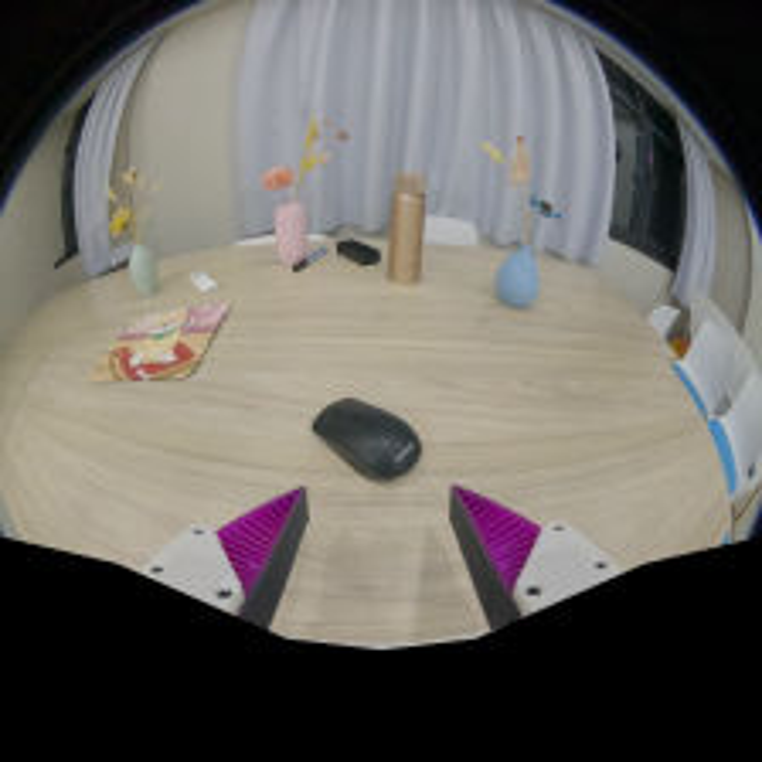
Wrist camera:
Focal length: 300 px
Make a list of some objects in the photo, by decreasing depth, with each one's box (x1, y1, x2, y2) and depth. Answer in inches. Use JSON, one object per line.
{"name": "white chair", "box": [425, 214, 480, 248], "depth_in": 43.0}
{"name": "black case", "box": [337, 242, 381, 265], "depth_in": 24.4}
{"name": "small white card", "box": [187, 272, 218, 293], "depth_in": 21.9}
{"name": "pink vase", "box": [276, 201, 306, 265], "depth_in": 21.4}
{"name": "blue vase", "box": [497, 245, 537, 310], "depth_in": 18.5}
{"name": "pale green vase", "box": [129, 245, 156, 296], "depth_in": 18.0}
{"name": "gold bottle", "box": [388, 173, 425, 282], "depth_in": 17.2}
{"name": "illustrated booklet", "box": [92, 303, 231, 381], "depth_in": 15.2}
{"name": "black computer mouse", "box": [313, 398, 422, 480], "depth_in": 10.0}

